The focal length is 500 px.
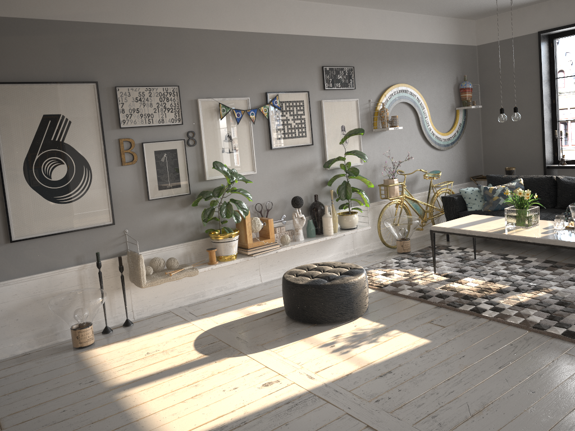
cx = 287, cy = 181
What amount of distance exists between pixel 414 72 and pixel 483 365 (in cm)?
447

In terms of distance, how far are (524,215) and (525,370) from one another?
1.81 metres

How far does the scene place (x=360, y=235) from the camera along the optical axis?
6140mm

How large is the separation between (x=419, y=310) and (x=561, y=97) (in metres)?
37.8

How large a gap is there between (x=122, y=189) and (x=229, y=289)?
1.49 m

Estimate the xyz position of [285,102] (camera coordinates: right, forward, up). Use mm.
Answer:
(-21, 5394, 854)

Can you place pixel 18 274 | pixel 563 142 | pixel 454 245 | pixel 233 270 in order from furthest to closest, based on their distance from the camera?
pixel 563 142 > pixel 454 245 > pixel 233 270 > pixel 18 274

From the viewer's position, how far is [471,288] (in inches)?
175

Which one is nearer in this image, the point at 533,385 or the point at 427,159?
the point at 533,385

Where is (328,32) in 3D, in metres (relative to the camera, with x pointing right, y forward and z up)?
(0.47, 5.76, 1.73)

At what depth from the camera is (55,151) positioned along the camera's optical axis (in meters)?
4.04

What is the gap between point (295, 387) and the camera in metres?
3.02

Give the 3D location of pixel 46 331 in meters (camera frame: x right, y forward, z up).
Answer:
(-1.96, 4.05, -1.22)

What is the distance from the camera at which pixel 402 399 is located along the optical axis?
2772 mm

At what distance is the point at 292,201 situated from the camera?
5312 millimetres

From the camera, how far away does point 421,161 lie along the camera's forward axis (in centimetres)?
680

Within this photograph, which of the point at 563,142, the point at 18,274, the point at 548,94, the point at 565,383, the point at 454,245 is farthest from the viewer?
the point at 563,142

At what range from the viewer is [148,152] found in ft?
14.8

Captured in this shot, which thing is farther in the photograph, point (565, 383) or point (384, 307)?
point (384, 307)

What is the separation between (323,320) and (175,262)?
1.48 meters

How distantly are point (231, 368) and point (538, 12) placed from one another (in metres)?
6.18

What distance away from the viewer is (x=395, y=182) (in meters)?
6.10

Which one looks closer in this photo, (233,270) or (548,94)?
(233,270)
